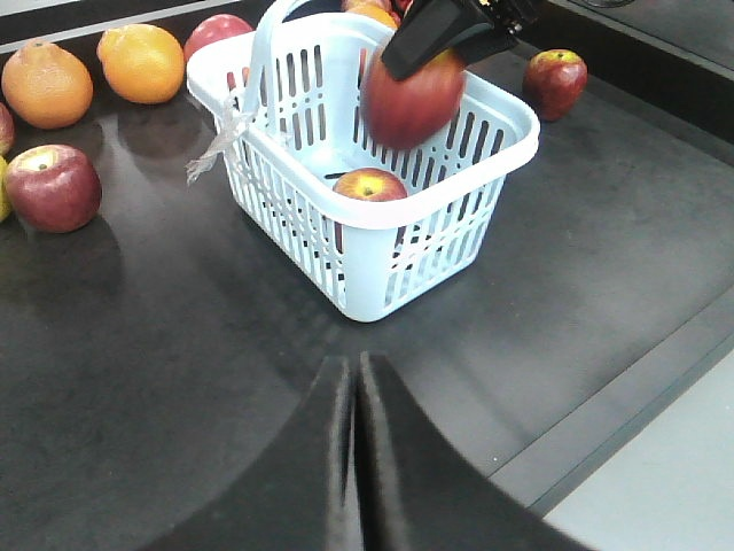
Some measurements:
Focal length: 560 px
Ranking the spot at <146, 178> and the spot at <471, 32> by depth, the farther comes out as the spot at <146, 178>.
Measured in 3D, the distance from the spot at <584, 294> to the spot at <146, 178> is 459 millimeters.
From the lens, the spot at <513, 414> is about 420 millimeters away.
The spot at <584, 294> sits 505 millimeters from the camera.
